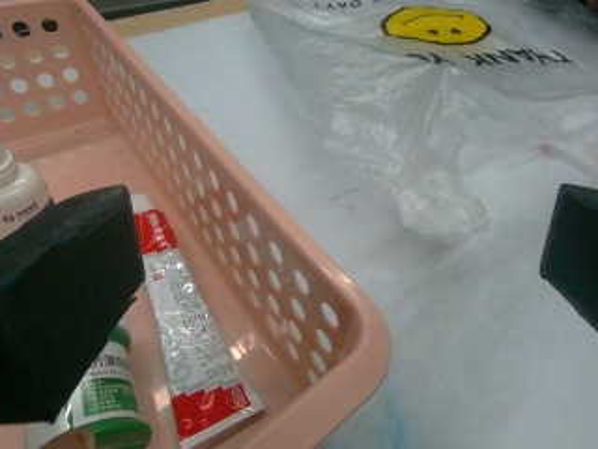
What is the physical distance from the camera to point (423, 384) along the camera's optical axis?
0.594 feet

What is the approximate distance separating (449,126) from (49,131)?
285mm

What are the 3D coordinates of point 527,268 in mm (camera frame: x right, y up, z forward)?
(132, -25, 225)

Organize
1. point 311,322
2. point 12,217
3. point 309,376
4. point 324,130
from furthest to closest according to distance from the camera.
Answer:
point 324,130 > point 12,217 > point 309,376 > point 311,322

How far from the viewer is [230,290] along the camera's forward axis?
8.15 inches

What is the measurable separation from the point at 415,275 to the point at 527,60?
29.9cm

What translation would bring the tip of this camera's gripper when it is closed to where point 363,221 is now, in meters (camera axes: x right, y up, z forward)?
(0.029, -0.003, 0.139)

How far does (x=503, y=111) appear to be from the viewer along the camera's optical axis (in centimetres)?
32.0

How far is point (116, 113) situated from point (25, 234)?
23.7 centimetres

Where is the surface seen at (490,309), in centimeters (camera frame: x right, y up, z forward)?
(10.1, -4.5, 20.7)

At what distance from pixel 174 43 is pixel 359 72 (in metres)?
0.185

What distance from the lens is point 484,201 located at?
260 millimetres

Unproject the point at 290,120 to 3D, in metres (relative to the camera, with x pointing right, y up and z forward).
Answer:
(-0.006, 0.080, 0.312)

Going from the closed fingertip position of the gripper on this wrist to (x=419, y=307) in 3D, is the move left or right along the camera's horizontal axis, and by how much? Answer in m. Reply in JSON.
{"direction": "right", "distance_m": 0.052}

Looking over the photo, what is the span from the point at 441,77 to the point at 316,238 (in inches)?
7.91

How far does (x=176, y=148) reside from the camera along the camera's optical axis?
0.193 meters

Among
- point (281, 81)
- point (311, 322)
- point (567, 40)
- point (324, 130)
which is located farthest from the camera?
point (567, 40)

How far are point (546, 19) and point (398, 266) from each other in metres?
0.435

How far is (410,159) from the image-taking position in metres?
0.282

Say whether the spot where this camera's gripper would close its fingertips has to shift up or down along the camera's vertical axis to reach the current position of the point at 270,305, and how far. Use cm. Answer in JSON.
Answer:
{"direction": "down", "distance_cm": 3.8}

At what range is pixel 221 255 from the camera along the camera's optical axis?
19.9cm

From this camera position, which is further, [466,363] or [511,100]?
[511,100]

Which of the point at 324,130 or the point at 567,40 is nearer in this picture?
the point at 324,130

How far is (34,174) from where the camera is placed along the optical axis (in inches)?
7.42

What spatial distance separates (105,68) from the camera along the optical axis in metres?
0.251

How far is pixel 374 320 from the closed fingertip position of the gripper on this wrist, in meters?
0.032

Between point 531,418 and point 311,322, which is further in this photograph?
point 531,418
